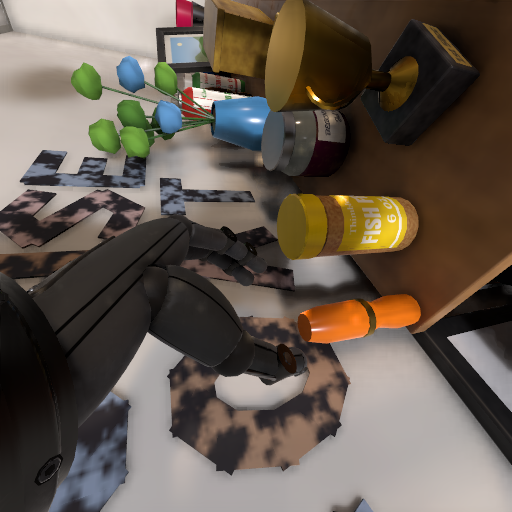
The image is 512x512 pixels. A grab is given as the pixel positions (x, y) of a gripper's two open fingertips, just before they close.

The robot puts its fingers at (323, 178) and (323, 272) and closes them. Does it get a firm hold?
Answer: Yes

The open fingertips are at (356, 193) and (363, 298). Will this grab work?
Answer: No

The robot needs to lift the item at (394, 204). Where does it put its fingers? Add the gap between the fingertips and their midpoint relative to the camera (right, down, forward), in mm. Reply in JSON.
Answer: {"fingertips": [[322, 180], [322, 270]], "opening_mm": 76, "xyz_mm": [57, -25, 206]}

